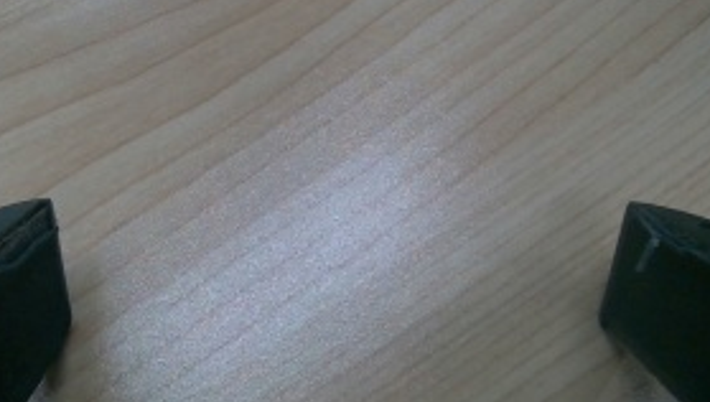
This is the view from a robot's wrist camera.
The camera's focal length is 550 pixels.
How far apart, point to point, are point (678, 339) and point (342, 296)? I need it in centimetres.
5.1
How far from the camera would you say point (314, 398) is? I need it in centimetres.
9.3
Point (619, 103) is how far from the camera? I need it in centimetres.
12.7
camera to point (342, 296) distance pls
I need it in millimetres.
101
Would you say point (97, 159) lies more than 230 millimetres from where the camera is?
no
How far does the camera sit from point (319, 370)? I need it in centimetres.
9.5
